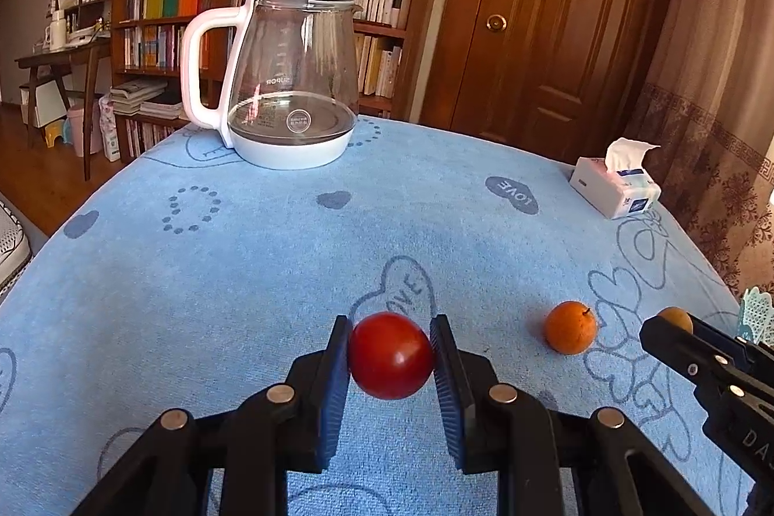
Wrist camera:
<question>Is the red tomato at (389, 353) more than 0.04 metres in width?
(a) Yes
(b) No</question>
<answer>b</answer>
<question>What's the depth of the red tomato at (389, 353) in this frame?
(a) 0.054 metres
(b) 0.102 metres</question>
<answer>b</answer>
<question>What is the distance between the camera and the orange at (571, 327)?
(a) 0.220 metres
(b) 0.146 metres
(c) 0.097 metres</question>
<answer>a</answer>
